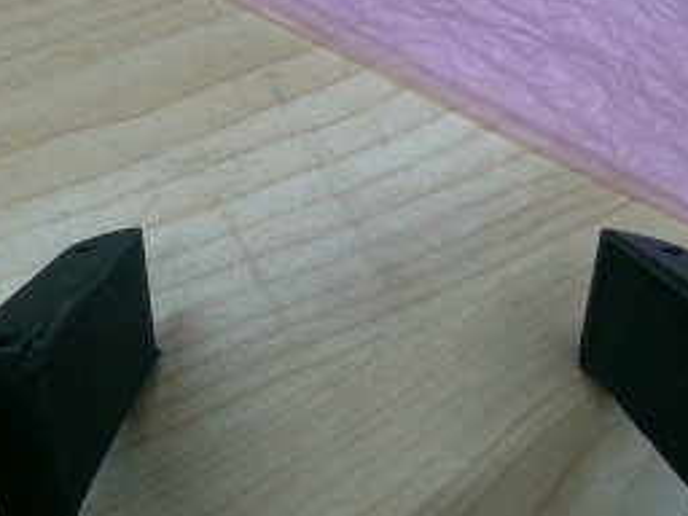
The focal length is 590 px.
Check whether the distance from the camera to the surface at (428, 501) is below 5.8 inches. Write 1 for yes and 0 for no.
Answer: 1
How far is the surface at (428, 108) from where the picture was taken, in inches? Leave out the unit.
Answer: 5.2
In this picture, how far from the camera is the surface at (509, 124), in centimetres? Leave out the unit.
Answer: 13.0
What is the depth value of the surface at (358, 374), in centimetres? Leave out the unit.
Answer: 10.4
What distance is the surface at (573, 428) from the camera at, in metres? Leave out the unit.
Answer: 0.102
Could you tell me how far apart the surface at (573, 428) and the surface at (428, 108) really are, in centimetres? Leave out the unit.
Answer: 7.2
